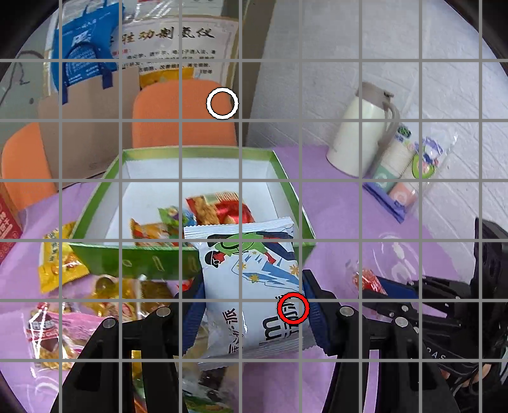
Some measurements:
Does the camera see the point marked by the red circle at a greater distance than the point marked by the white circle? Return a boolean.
false
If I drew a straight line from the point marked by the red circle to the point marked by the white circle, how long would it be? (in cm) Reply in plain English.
The distance is about 69.5 cm.
